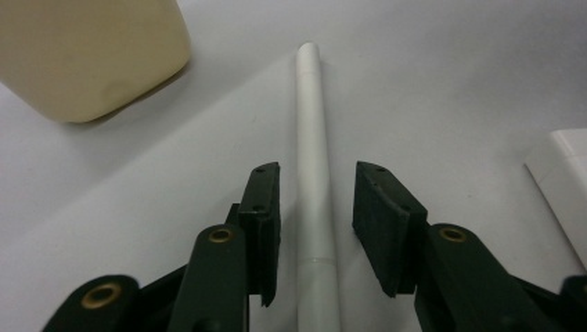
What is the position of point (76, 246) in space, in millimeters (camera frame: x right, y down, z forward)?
(-87, 33, 120)

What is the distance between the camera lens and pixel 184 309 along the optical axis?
49 millimetres

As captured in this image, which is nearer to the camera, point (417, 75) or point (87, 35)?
point (87, 35)

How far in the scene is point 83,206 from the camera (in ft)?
0.428

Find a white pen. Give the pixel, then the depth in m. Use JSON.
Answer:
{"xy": [309, 104], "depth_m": 0.142}

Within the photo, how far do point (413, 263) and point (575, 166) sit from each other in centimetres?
7.8

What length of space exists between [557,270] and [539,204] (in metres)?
0.025

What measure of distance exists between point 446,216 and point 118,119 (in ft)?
0.537

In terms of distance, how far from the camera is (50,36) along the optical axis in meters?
0.115

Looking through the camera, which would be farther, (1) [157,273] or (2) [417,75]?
(2) [417,75]

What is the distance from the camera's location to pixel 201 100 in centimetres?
16.2

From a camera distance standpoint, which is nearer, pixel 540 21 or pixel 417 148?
pixel 417 148

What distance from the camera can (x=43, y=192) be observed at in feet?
0.447

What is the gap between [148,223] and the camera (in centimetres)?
12.3

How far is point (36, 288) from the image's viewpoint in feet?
0.367

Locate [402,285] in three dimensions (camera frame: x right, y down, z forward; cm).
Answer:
(2.4, 2.6, 6.6)

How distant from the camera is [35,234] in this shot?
0.125m

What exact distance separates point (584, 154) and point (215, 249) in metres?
0.122
